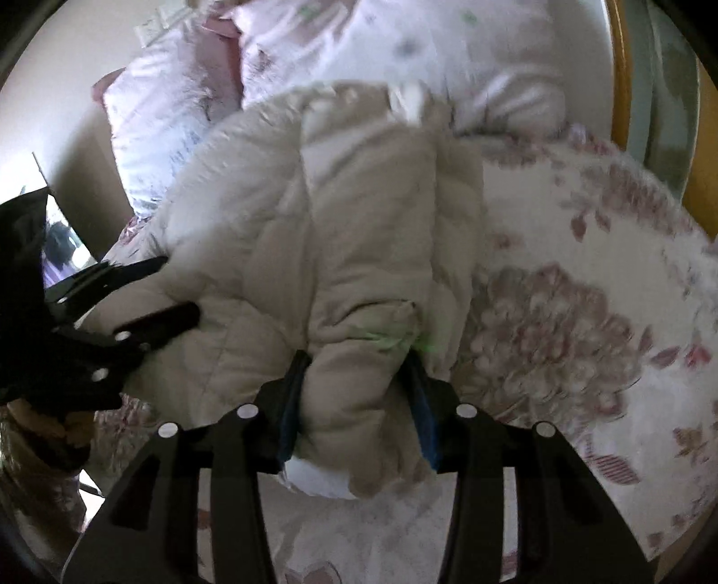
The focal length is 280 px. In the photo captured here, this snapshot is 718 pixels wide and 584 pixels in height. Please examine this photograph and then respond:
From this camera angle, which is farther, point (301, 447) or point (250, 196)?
point (250, 196)

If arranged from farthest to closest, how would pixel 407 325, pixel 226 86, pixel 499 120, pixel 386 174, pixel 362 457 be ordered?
pixel 226 86
pixel 499 120
pixel 386 174
pixel 407 325
pixel 362 457

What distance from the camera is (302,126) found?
15.3 centimetres

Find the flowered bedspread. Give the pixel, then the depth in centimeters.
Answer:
(583, 314), 13.7 centimeters

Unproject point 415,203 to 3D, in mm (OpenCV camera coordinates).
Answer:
(26, -41, 118)

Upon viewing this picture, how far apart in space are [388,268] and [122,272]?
20.2cm

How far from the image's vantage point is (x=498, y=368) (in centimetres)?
13.7

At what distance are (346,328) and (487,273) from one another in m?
0.129

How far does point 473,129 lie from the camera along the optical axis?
32.4cm

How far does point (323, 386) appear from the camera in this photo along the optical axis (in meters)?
0.089

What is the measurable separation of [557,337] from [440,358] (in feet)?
0.297

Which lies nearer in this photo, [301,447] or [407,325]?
[301,447]

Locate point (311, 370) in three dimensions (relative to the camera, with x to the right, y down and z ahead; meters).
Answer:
(-0.016, 0.027, 0.095)

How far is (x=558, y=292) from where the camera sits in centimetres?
15.3

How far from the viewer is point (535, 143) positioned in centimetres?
30.1

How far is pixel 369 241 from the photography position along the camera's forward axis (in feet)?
0.362

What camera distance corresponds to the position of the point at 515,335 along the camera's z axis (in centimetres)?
14.5

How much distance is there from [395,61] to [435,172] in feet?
0.873
